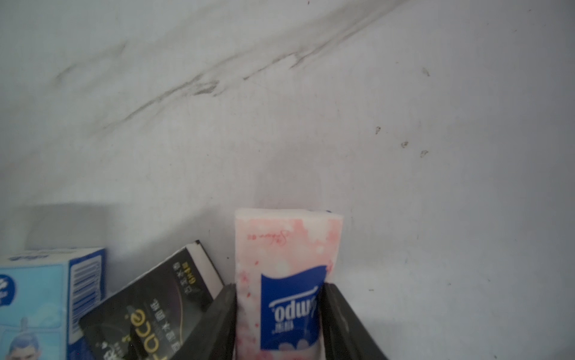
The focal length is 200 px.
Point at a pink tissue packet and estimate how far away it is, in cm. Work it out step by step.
Position in the image: (286, 246)
Endpoints: (236, 284), (323, 284)
Size in pixels = 323 - 236 = 87 px
Real size ≈ 3.6 cm
Distance from the camera = focal length · real size / size in pixels = 200 · 3.6 / 87 = 8.3 cm
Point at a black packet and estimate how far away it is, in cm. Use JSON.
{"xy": [148, 308], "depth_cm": 9.7}
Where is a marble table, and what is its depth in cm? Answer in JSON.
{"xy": [436, 186], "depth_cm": 12.1}
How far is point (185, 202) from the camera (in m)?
0.120
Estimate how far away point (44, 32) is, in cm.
12.5
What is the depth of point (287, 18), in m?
0.126
